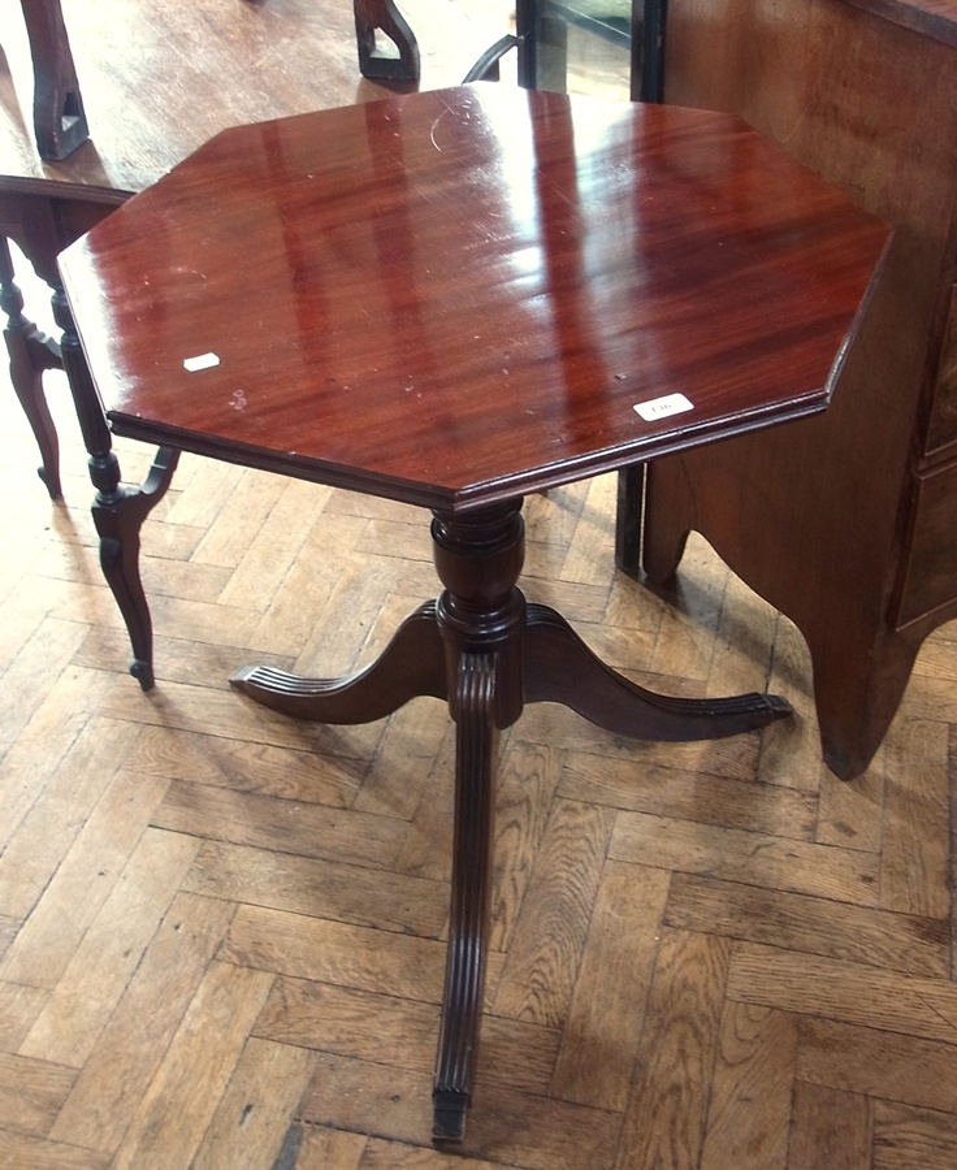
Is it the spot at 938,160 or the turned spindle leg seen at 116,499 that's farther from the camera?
turned spindle leg seen at 116,499
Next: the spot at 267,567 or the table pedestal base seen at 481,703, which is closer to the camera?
table pedestal base seen at 481,703
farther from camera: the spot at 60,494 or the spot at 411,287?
spot at 60,494
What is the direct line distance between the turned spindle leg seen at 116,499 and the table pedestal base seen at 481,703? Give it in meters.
0.51
